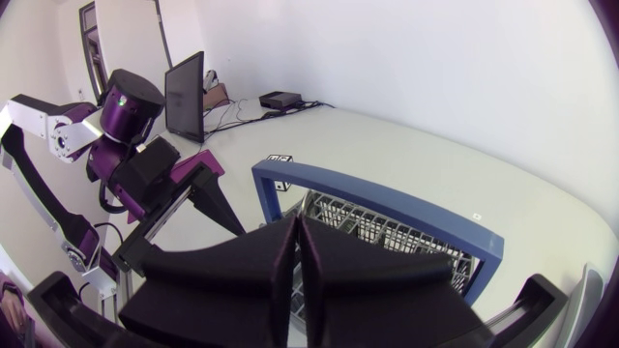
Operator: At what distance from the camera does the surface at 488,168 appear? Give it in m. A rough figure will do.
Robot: 0.40
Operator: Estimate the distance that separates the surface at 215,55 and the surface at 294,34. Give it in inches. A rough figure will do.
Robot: 55
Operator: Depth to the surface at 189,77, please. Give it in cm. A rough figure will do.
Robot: 83
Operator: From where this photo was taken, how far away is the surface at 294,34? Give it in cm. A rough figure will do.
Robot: 92
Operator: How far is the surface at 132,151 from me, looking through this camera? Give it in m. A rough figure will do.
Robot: 0.15
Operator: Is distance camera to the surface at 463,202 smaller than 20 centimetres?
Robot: No.
